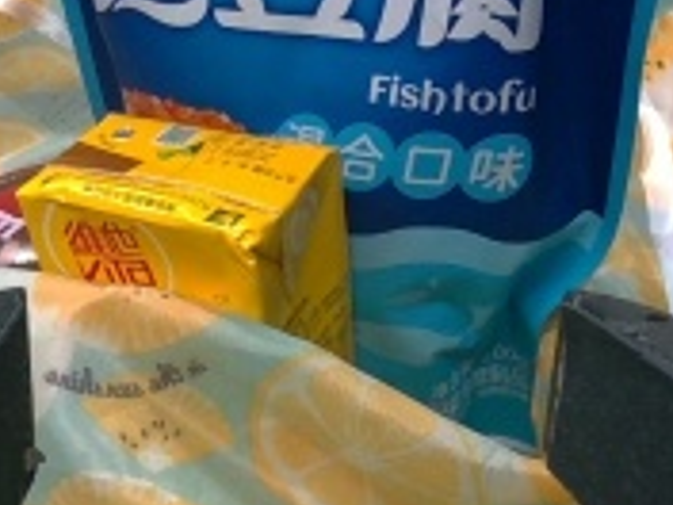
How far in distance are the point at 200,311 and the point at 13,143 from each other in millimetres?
143

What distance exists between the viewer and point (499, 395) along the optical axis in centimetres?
23.3

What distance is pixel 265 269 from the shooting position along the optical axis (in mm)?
166

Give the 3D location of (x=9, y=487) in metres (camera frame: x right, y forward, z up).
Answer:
(-0.036, 0.086, -0.026)

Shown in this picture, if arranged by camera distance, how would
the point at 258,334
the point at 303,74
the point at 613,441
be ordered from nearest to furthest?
the point at 613,441 → the point at 258,334 → the point at 303,74

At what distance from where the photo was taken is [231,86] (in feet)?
0.670

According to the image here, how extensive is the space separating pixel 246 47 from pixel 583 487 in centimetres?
13.5

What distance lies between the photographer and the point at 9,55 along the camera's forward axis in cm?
25.7

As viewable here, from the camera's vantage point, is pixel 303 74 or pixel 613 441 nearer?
pixel 613 441

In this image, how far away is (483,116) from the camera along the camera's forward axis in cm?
18.4

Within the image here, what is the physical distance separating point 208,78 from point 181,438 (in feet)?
0.303

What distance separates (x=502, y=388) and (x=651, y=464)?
14.5cm

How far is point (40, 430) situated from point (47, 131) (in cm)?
14.3

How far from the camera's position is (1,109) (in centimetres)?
26.5

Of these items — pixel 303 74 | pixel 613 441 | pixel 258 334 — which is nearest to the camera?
pixel 613 441

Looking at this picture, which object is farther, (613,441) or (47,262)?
(47,262)

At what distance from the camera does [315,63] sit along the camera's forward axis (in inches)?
7.66

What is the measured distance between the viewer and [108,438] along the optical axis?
0.519ft

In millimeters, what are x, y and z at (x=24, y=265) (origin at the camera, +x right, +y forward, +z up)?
(-82, 210, -3)

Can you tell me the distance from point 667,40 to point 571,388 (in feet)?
0.374

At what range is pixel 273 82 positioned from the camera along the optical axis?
0.199 metres

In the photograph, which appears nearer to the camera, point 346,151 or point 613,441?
point 613,441

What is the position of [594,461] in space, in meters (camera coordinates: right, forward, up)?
(0.029, 0.098, -0.024)
